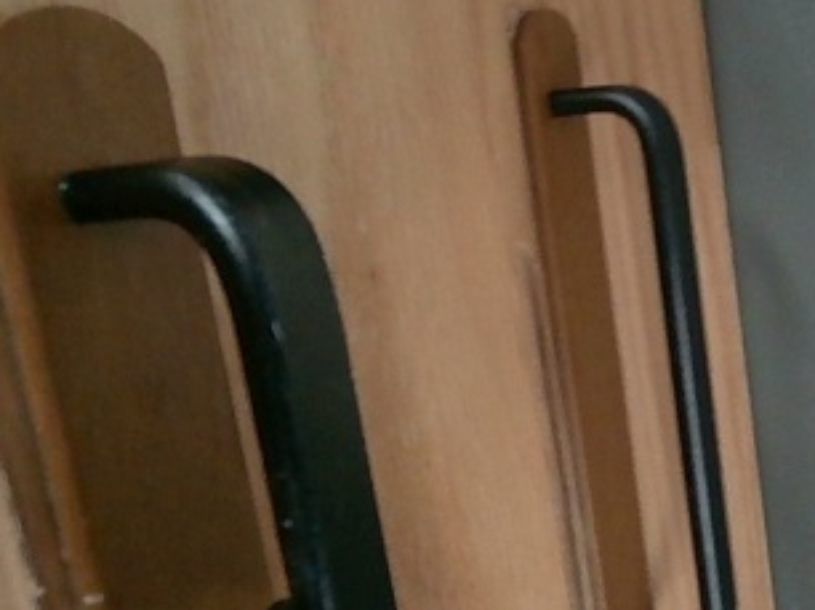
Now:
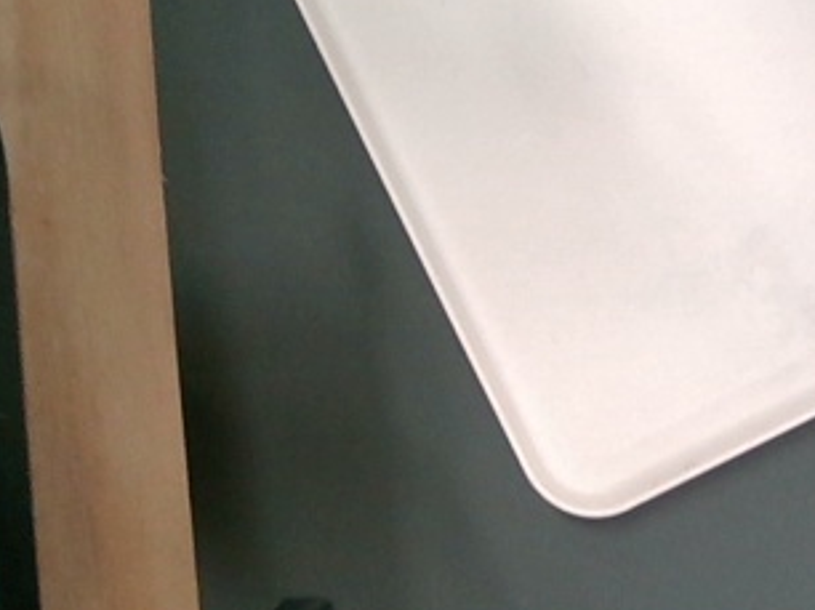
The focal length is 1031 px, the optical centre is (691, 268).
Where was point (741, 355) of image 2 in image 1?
out of view
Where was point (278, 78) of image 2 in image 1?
out of view
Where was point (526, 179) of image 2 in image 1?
out of view
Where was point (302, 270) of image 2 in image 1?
out of view
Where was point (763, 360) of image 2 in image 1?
out of view
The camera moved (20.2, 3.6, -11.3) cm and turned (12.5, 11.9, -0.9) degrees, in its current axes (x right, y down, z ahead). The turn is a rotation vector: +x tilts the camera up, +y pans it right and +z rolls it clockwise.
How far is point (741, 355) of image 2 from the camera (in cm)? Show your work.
In image 1: out of view, so can't triangulate
Estimated depth ≈ 45.1 cm
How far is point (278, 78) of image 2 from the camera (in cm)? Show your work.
In image 1: out of view, so can't triangulate
Estimated depth ≈ 48.7 cm
